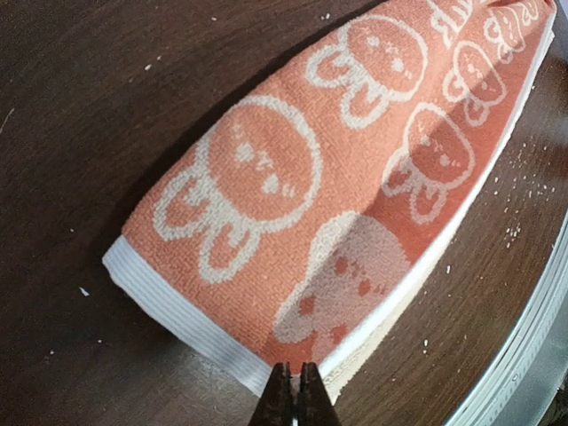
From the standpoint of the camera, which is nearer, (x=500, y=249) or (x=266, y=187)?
(x=266, y=187)

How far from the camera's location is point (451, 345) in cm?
18.7

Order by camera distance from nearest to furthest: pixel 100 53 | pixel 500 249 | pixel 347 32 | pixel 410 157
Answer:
pixel 100 53 < pixel 347 32 < pixel 410 157 < pixel 500 249

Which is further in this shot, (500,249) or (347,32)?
(500,249)

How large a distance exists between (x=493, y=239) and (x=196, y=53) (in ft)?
0.741

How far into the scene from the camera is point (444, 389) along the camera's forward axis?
0.638 feet

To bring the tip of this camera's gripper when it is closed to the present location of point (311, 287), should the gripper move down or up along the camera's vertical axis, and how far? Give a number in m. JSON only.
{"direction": "up", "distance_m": 0.025}

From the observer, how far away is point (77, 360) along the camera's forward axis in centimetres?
9.3

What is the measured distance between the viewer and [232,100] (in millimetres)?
109

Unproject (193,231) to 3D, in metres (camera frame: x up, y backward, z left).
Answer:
(-0.003, -0.102, 0.035)

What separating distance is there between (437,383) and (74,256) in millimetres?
245

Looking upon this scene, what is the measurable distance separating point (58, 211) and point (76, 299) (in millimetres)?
34

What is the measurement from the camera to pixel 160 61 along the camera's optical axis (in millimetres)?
96

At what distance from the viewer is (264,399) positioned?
0.069 m

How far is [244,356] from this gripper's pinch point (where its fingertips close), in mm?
28

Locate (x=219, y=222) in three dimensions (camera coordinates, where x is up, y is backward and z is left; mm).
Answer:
(0, -106, 26)

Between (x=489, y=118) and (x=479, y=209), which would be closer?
(x=489, y=118)

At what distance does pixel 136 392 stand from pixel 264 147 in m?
0.118

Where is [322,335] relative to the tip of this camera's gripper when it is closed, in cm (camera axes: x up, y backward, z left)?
(0.6, -2.5, -1.2)

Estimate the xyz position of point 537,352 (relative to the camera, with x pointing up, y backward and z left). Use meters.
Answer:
(-0.180, -0.287, -0.337)

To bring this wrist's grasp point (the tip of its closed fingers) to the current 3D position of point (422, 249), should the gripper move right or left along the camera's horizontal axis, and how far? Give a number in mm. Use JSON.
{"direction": "right", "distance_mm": 62}

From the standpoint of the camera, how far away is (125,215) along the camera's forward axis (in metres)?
0.098

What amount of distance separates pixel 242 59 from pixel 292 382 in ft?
0.392

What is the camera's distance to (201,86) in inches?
4.07

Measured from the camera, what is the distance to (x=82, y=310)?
0.094 meters

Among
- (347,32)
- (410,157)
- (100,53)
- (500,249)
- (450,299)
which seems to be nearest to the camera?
(100,53)

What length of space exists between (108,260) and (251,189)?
59mm
